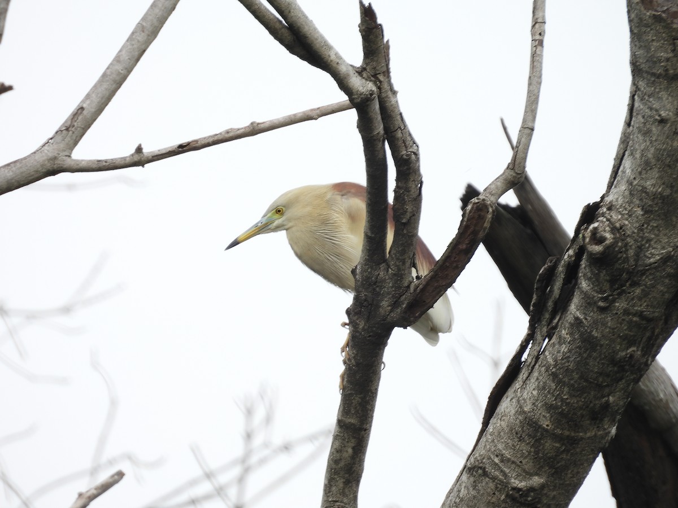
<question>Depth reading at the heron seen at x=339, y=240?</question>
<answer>104.6cm.</answer>
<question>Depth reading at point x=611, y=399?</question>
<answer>54.1cm.</answer>
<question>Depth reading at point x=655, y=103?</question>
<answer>52.0cm.</answer>
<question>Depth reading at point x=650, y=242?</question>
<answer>52.5cm.</answer>
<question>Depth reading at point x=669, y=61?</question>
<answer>51.6cm.</answer>
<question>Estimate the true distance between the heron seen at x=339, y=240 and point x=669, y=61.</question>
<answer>56.1cm.</answer>
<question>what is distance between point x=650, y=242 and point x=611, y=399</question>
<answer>8.5cm.</answer>
